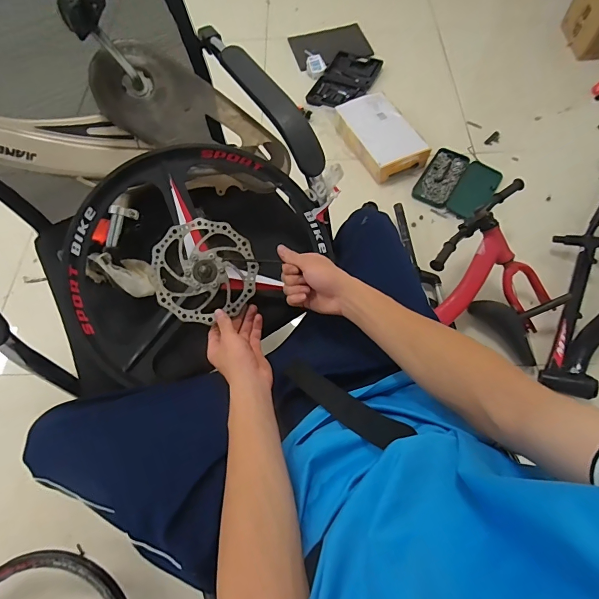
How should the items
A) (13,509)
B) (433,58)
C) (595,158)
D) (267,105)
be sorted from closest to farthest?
1. (267,105)
2. (13,509)
3. (595,158)
4. (433,58)

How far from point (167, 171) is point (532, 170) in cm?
119.7

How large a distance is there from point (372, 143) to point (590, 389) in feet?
3.336

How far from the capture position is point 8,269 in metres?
1.225

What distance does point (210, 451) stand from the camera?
20.90 inches

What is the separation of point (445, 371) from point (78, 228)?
551mm

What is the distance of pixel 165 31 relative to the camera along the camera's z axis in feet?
2.133

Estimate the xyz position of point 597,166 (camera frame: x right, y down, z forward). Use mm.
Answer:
(1000, -445, 1249)

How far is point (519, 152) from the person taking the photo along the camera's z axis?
4.385 ft

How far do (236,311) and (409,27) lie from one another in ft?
5.950

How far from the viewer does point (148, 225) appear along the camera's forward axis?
732 mm

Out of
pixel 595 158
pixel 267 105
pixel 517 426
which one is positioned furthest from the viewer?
pixel 595 158

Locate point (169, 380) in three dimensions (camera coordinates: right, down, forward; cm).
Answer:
(-20.5, 12.8, 58.8)

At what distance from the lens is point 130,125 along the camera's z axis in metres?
0.599

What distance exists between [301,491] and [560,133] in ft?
5.159

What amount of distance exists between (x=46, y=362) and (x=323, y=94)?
1.439 metres

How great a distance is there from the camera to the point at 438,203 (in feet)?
4.210

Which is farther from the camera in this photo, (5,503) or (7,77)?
(5,503)

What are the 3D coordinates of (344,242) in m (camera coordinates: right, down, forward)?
(0.083, -0.105, 0.690)

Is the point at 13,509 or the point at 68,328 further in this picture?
the point at 13,509

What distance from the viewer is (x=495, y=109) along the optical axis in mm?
1488

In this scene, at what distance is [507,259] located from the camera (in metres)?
1.005

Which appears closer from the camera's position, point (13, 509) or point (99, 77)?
point (99, 77)
